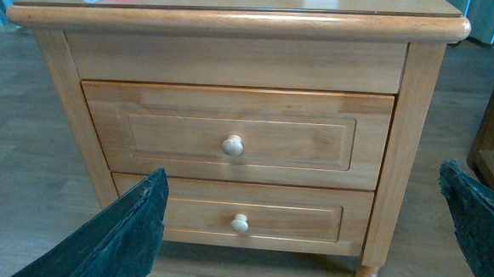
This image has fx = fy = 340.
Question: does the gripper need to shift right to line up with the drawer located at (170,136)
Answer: No.

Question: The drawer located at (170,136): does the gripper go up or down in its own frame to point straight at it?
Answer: It's down.

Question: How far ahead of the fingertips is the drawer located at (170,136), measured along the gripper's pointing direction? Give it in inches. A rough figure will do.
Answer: 11 inches along the approach axis.

